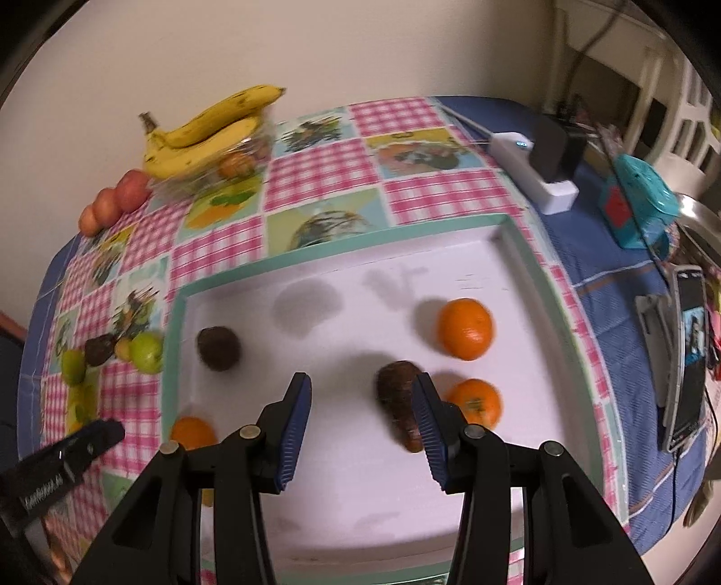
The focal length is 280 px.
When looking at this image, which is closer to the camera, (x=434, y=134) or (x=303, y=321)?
(x=303, y=321)

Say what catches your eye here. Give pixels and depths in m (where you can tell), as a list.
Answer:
- black charger (541, 162): 0.203 m
- teal gadget (640, 205)
- phone (687, 356)

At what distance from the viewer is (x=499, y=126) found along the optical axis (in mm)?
306

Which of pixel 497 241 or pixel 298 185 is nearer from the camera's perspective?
pixel 497 241

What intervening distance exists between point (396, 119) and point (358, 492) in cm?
43.4

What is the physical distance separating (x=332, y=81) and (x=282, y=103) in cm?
9.0

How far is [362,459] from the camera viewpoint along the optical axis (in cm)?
15.9

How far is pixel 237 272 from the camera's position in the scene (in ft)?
0.689

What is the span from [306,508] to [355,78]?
1.766 feet

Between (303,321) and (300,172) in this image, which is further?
(300,172)

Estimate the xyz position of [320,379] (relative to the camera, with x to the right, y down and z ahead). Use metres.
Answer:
(-0.027, 0.049, 0.187)

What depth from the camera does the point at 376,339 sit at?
0.194 metres

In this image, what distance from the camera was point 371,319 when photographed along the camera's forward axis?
0.661 ft

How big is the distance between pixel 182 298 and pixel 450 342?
0.730 ft

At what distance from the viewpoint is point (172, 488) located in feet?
0.158

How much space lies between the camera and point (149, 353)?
18.6 cm

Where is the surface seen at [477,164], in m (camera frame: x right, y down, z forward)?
(0.129, -0.158, 0.252)

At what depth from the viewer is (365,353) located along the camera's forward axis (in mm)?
191
